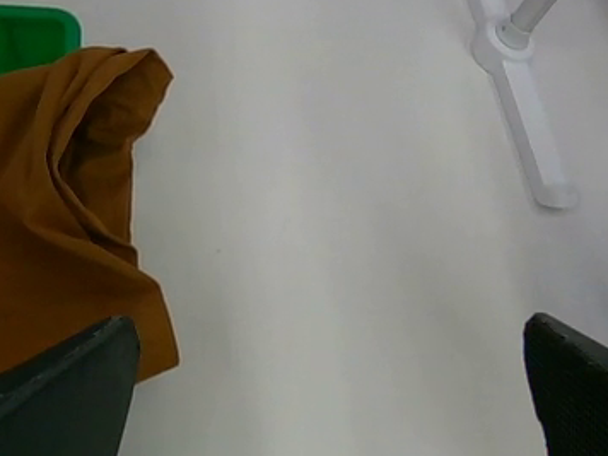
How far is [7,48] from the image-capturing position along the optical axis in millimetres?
502

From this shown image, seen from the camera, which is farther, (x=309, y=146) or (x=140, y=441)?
(x=309, y=146)

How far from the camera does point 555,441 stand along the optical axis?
0.126m

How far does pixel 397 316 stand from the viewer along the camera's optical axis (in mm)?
508

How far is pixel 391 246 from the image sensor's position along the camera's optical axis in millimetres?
536

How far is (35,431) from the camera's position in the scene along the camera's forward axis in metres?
0.101

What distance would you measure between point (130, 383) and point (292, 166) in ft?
1.357

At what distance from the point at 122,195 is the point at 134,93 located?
0.063 meters

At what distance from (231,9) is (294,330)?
12.14 inches

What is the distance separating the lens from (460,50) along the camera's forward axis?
2.157 ft

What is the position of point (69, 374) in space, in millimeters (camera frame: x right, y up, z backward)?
(-40, -25, -113)

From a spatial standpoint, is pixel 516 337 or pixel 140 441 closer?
pixel 140 441

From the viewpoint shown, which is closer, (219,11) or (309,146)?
(309,146)

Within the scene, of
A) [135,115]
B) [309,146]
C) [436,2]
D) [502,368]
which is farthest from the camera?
[436,2]

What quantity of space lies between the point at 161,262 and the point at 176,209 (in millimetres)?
46

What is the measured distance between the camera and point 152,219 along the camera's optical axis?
50.0cm

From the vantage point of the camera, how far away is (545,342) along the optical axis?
132mm

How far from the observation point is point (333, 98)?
1.947 feet

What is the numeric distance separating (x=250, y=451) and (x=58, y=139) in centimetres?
23.1

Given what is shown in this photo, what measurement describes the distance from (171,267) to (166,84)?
0.443 feet

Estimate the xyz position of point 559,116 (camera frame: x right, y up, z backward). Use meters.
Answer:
(0.249, 0.108, -0.646)

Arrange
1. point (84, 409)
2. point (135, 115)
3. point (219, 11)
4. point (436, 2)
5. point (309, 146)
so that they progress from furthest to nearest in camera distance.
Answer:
point (436, 2) → point (219, 11) → point (309, 146) → point (135, 115) → point (84, 409)

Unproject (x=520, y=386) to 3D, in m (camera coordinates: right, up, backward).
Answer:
(0.166, -0.122, -0.504)
